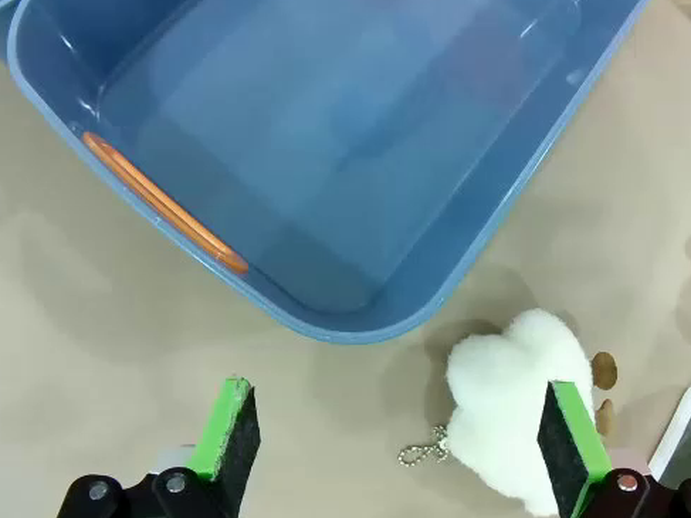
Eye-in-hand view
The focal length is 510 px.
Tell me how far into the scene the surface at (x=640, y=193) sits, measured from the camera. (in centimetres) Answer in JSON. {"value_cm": 28.0}
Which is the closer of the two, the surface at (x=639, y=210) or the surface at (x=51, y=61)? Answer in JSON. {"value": "surface at (x=51, y=61)"}
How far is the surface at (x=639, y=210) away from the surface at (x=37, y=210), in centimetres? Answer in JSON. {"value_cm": 34.9}
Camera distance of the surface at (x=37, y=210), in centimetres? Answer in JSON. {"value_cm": 24.4}
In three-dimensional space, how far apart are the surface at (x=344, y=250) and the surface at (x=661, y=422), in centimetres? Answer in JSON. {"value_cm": 22.5}
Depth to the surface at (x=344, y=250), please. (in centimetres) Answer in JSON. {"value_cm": 24.5}
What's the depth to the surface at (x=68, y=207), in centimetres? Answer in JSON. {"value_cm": 24.6}
